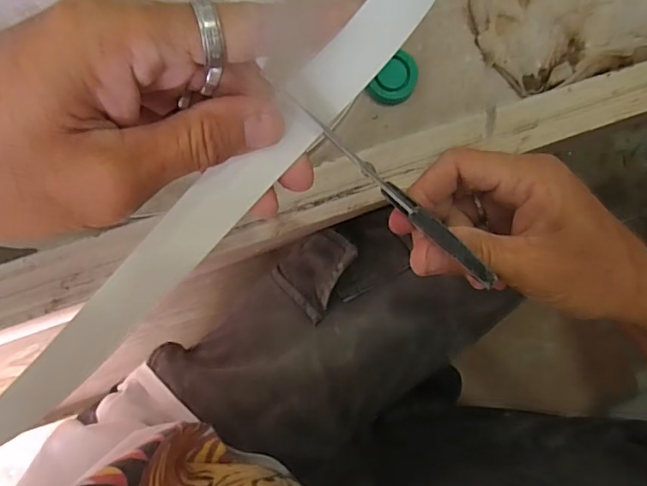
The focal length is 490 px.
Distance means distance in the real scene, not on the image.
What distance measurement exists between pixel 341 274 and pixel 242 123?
0.649ft

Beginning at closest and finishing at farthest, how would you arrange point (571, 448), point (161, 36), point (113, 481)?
point (161, 36), point (113, 481), point (571, 448)

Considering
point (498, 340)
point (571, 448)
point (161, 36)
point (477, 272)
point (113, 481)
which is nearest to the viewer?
point (161, 36)

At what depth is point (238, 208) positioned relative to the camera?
0.196 meters

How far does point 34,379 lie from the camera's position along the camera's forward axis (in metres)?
0.203

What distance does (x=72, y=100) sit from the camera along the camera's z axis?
14.1 centimetres

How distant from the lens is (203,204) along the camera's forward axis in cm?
19.2

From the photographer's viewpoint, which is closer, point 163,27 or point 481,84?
point 163,27

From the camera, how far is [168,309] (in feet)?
2.298

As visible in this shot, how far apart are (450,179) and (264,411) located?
0.807 feet

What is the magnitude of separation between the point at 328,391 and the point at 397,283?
0.099m

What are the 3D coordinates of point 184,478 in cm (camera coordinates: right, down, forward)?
(-9.2, 15.9, 35.4)

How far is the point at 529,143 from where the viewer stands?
32.4 centimetres

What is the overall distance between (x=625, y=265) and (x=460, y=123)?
0.151m

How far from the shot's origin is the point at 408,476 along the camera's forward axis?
41.6 cm

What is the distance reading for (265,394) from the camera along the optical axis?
1.260 feet

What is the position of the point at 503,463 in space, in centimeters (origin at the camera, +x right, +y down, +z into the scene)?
(14.5, 17.5, 38.6)

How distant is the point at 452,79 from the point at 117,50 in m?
0.280

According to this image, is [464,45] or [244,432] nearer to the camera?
[464,45]

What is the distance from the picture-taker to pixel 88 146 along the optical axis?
14.9 cm

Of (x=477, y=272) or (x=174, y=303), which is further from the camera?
(x=174, y=303)

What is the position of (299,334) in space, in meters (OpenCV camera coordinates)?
(-0.016, 0.067, 0.372)

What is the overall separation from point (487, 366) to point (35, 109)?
66.7cm
